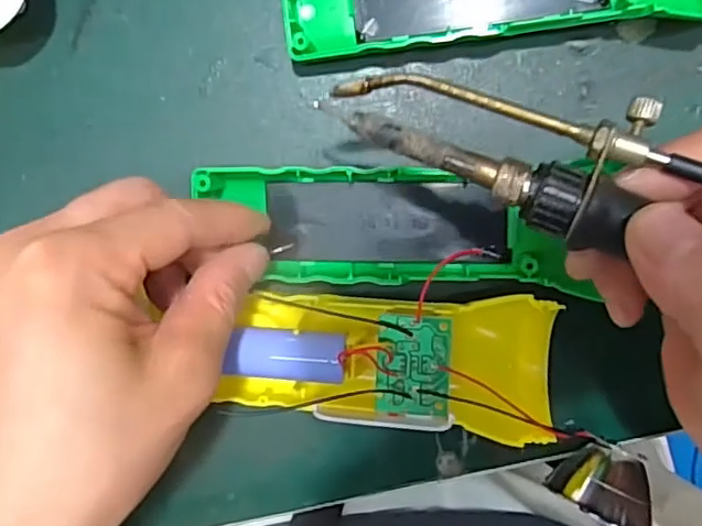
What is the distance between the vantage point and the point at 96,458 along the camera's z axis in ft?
0.533

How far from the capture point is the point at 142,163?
25.4 cm

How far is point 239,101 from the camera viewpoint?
0.816 ft

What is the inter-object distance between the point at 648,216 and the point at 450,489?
8.41 inches

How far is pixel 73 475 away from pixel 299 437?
0.117 m

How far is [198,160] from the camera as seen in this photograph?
0.831 ft

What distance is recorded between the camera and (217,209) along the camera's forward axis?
0.202 meters

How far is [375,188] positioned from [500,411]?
0.093 metres

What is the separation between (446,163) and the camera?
0.587ft

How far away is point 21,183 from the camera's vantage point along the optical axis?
0.256 m

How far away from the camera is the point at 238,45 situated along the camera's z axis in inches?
9.65

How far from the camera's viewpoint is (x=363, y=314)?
231 millimetres

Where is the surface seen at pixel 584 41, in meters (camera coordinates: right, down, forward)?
(0.090, -0.087, 0.240)

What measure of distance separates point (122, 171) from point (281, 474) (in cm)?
14.1

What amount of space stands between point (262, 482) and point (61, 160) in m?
0.156

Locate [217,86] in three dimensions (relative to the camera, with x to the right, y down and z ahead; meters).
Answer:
(-0.053, -0.071, 0.248)

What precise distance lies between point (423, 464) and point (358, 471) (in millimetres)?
26

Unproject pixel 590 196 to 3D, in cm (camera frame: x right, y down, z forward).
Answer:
(6.1, -1.8, 16.2)
